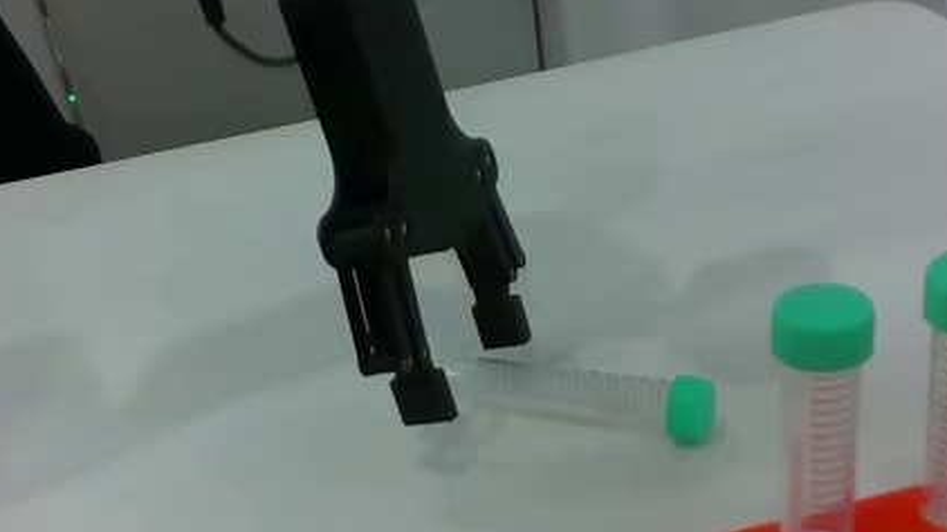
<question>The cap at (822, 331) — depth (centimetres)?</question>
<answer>29.2 cm</answer>
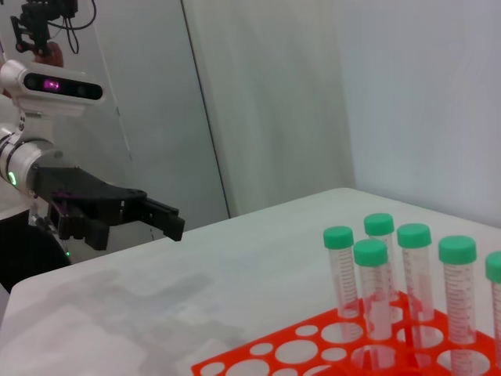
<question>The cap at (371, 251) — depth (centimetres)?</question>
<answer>31.1 cm</answer>
